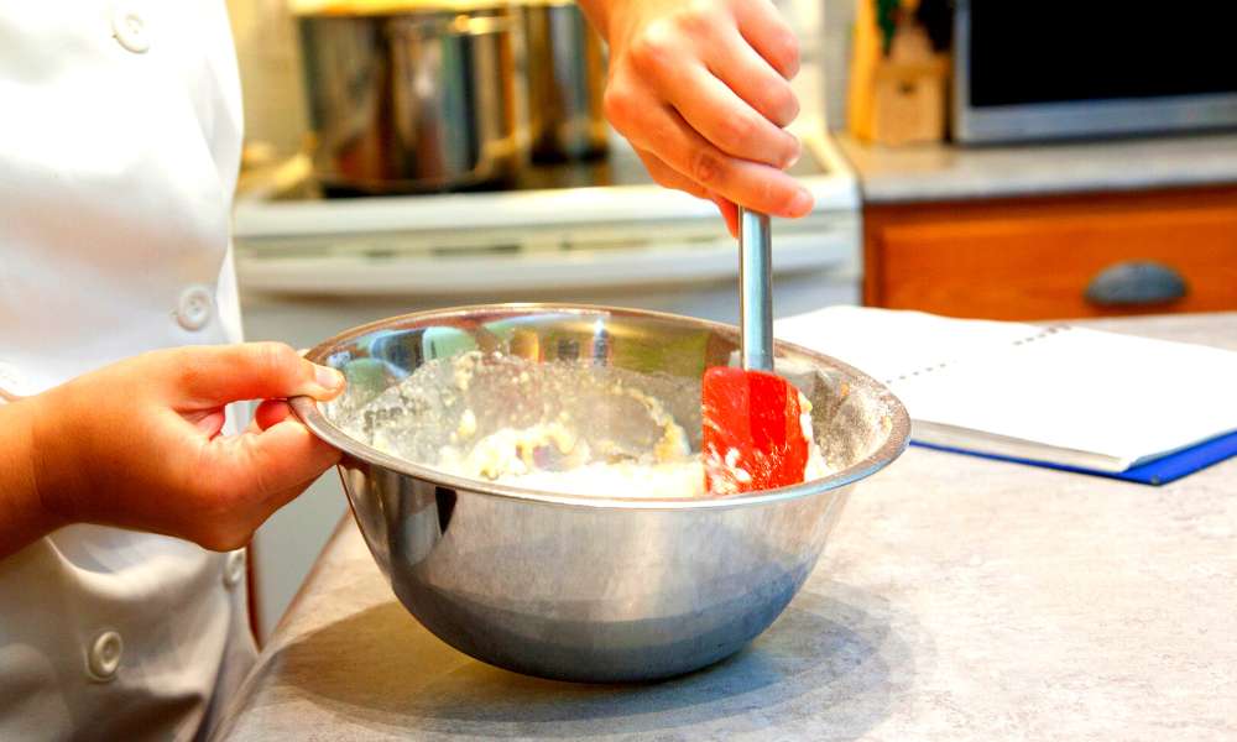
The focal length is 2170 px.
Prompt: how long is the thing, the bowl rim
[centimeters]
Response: 27.0 centimeters

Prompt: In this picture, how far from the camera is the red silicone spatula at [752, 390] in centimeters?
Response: 107.6 centimeters

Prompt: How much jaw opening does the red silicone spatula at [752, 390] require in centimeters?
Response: 4.7 centimeters

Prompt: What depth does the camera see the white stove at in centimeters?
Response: 214.7 centimeters

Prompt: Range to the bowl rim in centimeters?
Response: 92.4 centimeters

